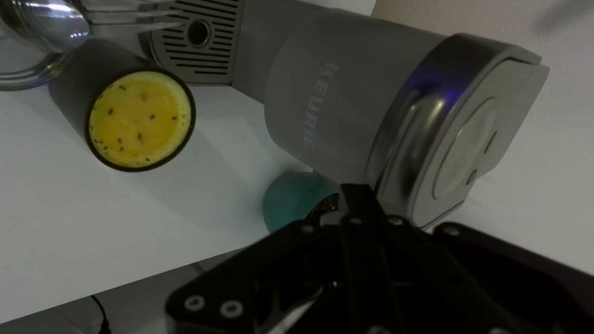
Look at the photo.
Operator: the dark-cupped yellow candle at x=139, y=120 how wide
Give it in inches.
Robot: 3.2 in
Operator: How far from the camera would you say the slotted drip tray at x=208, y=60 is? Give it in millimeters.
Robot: 377 mm
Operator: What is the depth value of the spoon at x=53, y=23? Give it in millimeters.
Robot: 170 mm
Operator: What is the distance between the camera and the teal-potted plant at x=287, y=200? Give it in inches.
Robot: 22.4 in
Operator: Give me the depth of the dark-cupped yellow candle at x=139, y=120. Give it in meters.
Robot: 0.280 m
